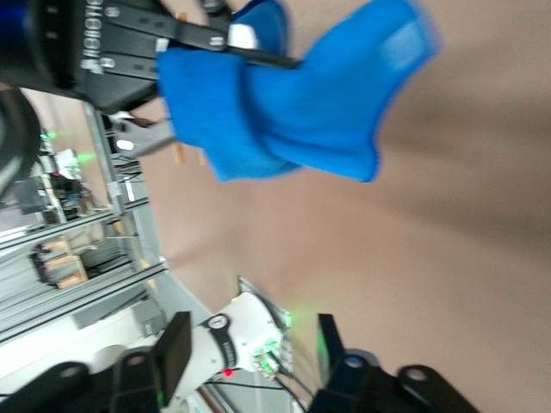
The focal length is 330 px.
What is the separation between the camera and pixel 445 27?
33.0 cm

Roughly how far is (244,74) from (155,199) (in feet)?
3.472

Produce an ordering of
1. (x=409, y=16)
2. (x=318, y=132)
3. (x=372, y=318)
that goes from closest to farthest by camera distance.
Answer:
(x=409, y=16)
(x=318, y=132)
(x=372, y=318)

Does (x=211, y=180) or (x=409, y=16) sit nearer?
(x=409, y=16)

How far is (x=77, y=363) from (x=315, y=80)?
0.178m

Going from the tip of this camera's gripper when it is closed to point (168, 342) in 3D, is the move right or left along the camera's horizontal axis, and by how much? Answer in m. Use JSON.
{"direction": "left", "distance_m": 0.032}

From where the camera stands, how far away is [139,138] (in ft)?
0.838

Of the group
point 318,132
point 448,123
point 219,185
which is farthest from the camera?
point 219,185

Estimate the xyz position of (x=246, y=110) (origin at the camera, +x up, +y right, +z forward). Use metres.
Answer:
(0.061, -0.019, 0.208)

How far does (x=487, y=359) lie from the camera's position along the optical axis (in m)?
0.412

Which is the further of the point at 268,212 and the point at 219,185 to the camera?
the point at 219,185

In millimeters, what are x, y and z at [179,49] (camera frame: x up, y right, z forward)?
(103, -64, 214)

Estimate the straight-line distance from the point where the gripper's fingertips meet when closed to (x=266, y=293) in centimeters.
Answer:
64.4

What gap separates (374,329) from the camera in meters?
0.549

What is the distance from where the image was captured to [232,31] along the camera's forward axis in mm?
213

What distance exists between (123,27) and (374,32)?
15.9cm

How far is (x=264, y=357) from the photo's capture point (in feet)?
2.548

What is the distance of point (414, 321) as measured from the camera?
48.0 centimetres

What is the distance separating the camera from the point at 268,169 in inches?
9.20

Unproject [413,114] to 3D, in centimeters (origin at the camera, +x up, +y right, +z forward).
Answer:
(10.9, 15.7, 38.3)

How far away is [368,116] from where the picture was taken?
19.4 centimetres

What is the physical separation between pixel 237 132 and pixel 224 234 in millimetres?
665

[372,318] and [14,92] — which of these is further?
[372,318]

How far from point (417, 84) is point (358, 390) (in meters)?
0.356

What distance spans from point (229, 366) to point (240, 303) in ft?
0.453

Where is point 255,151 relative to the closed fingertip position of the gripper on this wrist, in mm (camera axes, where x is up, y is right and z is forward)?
(97, -4, 56)

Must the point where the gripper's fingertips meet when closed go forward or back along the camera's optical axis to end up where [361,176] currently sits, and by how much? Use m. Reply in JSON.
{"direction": "forward", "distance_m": 0.033}
